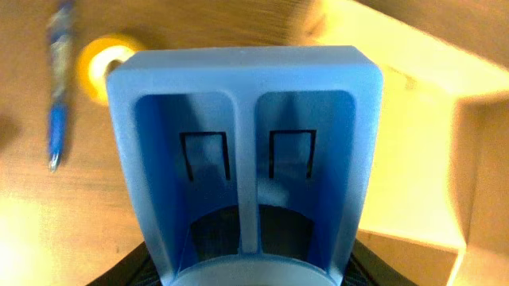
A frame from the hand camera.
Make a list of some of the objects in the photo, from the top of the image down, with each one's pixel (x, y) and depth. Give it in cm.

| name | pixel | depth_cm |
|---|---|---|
| blue pen | [60, 25] | 21.6 |
| yellow tape roll | [95, 62] | 21.1 |
| yellow box | [436, 211] | 21.4 |

